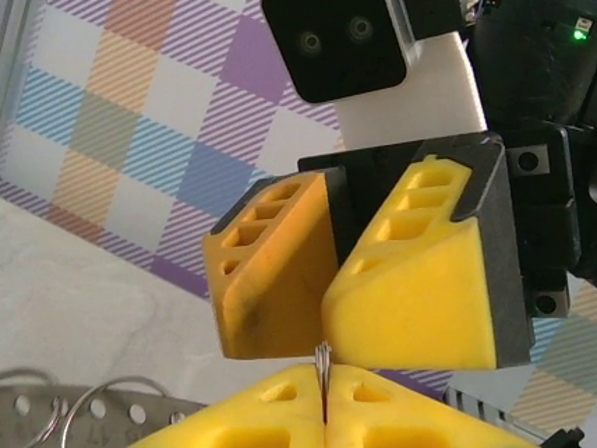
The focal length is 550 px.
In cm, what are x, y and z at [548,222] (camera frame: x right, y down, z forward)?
(7.8, 0.0, 16.8)

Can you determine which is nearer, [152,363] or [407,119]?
[407,119]

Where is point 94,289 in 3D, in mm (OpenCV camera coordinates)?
(-228, 72, 625)

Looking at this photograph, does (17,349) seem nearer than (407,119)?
No

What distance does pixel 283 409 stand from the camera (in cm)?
7.7

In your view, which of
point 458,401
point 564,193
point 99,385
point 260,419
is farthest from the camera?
point 458,401

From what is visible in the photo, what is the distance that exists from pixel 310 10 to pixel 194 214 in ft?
2.02

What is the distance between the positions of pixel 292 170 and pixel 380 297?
61.9cm

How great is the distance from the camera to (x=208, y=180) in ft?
2.46

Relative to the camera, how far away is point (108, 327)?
571 millimetres

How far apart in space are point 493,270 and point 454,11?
8.4cm

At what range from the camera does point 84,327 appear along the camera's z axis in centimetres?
55.7

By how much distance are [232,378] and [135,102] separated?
39.9 centimetres

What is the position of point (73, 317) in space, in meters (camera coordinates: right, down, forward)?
(-0.226, 0.093, 0.564)

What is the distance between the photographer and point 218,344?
0.62m

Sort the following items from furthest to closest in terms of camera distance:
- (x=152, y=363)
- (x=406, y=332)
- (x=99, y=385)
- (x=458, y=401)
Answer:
1. (x=458, y=401)
2. (x=152, y=363)
3. (x=99, y=385)
4. (x=406, y=332)

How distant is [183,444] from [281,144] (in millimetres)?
660

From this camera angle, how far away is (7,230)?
0.66 meters

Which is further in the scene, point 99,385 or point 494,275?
point 99,385

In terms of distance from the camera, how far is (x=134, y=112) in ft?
2.47

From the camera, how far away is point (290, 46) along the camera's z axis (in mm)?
180

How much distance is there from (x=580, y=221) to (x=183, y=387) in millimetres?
407

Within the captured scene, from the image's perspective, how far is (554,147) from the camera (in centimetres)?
16.5
